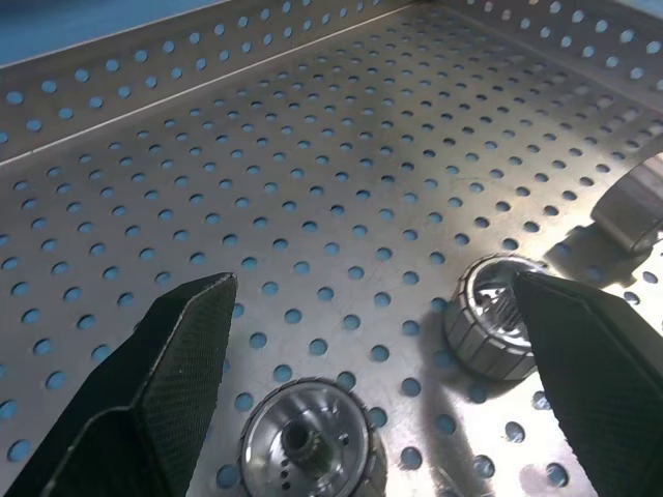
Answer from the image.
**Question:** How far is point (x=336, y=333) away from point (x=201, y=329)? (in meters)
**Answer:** 0.076 meters

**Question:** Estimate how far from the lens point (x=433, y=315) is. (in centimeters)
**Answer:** 15.5 centimeters

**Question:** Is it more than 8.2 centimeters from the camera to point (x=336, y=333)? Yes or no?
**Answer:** yes

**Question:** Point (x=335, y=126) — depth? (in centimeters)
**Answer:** 22.8 centimeters

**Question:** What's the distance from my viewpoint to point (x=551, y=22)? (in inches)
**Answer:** 10.7 inches

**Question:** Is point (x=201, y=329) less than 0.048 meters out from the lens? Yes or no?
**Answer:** no

